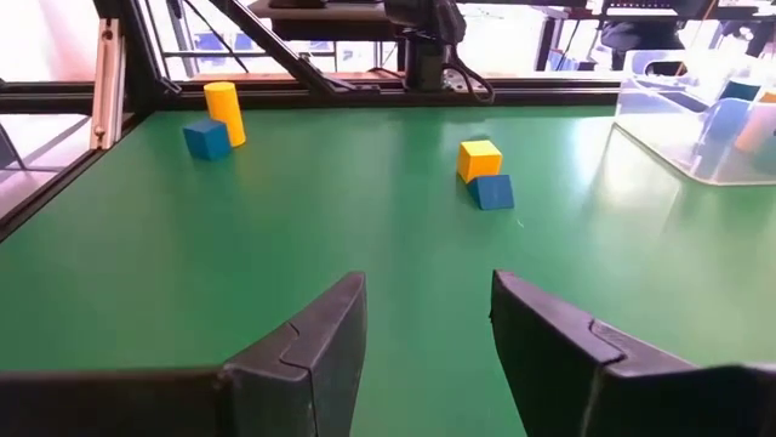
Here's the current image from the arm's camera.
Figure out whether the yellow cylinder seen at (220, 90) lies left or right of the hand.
Looks like left.
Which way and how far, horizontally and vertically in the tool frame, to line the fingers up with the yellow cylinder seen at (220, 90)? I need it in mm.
Go 181 mm to the left and 40 mm up.
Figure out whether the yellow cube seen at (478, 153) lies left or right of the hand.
Looks like right.
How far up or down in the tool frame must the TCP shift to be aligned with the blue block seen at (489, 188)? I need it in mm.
For the arm to point straight at the blue block seen at (489, 188), its up/down shift in the gripper's frame is 35 mm down.
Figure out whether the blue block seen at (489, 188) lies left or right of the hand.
Looks like right.
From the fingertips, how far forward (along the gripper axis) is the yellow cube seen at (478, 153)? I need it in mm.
Approx. 244 mm.
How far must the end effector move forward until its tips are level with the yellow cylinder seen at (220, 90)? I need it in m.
0.302 m or so.
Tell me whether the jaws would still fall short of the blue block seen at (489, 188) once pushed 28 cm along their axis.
no
